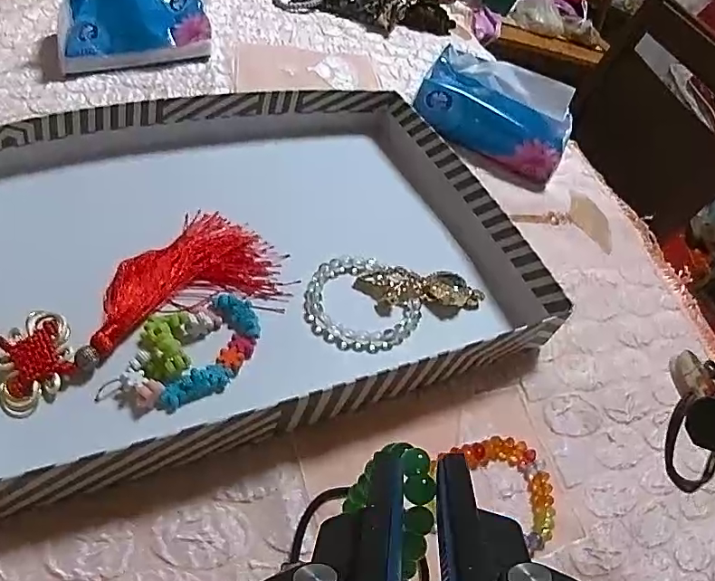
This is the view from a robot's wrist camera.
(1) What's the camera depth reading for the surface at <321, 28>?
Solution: I'd estimate 560 mm.
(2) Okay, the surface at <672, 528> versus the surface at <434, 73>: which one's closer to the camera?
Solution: Looks like the surface at <672, 528>.
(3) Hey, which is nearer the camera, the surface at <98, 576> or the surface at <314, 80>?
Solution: The surface at <98, 576>, it seems.
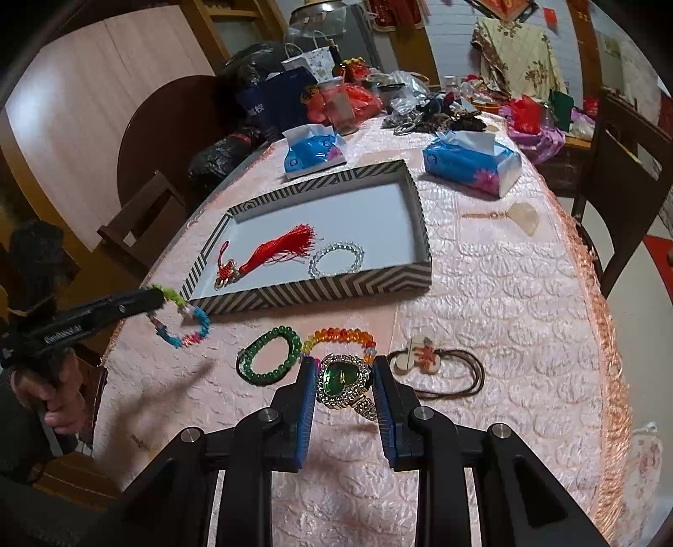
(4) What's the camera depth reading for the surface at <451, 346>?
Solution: I'd estimate 200 mm.
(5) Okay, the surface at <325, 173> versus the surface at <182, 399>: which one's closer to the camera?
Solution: Looks like the surface at <182, 399>.
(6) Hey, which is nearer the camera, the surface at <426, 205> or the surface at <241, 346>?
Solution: The surface at <241, 346>, it seems.
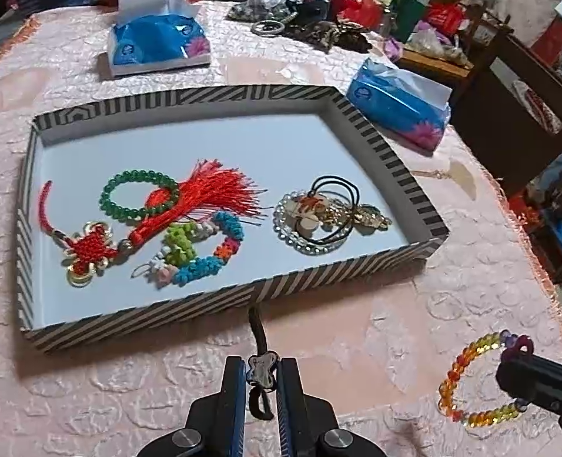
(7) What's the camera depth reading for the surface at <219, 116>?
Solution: I'd estimate 374 mm.
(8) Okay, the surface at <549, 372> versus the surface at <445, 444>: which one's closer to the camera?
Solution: Looks like the surface at <549, 372>.
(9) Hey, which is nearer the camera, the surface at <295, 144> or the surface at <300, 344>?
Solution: The surface at <300, 344>, it seems.
